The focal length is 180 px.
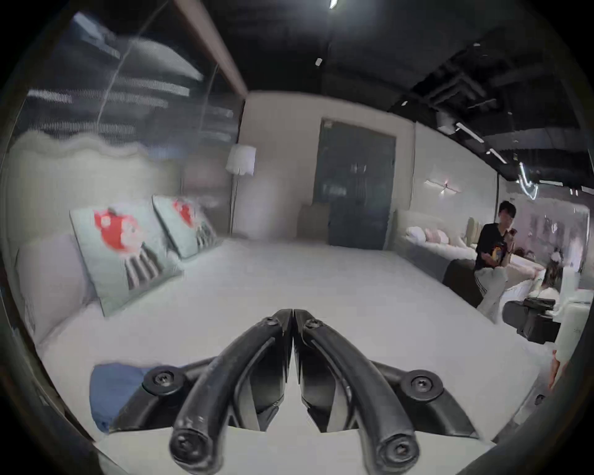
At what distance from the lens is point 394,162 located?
2.716 m

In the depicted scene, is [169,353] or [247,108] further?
[247,108]

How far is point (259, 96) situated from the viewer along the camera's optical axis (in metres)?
2.457

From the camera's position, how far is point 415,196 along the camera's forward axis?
9.284 feet

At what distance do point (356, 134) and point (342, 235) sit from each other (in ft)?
5.928

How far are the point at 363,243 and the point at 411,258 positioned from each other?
3.119 feet

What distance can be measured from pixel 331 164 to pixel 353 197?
26.65 inches

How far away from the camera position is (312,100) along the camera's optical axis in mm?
2478

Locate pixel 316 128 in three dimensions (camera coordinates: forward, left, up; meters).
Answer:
(2.603, -0.317, 1.851)

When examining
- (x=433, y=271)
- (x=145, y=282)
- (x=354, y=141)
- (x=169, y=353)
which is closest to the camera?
(x=169, y=353)

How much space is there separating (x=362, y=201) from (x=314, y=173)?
0.951 meters

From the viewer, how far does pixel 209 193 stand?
6.564ft

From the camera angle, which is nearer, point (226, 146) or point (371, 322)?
point (371, 322)

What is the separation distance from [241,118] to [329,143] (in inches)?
63.48

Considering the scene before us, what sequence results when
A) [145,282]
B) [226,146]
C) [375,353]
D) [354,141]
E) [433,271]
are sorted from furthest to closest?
[354,141] → [226,146] → [433,271] → [145,282] → [375,353]

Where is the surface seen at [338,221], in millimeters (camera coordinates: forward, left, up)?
(2955, -708, 272)

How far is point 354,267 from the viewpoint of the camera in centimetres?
101.1

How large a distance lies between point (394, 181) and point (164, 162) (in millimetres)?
3355

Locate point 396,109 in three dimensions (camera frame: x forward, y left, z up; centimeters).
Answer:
(246.9, -193.5, 250.9)

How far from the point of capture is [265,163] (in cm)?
272.1

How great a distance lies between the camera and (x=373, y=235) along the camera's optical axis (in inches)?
118.76

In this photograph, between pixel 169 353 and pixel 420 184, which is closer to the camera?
pixel 169 353

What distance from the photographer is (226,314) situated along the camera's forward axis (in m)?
0.484
